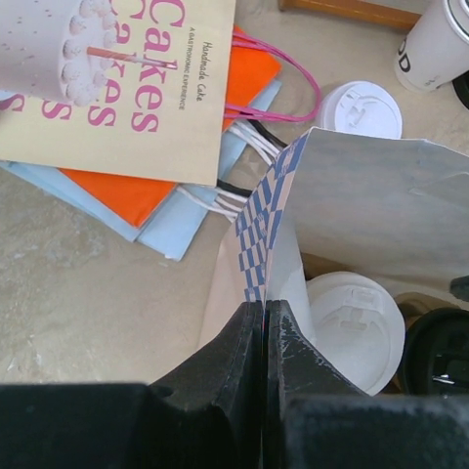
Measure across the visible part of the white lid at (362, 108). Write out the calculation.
Physical size ≈ 8.3 cm
Opposite edges: (323, 102), (401, 114)
Apparent size = √((401 - 323)² + (114 - 102)²) = 79 px
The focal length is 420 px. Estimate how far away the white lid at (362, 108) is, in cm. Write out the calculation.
Distance = focal length · physical size / apparent size = 420 · 8.3 / 79 = 44.1 cm
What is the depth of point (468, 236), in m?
0.211
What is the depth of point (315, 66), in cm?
44.5
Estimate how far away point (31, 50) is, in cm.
33.9
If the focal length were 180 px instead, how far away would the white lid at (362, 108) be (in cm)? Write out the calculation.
Distance = focal length · physical size / apparent size = 180 · 8.3 / 79 = 18.9 cm
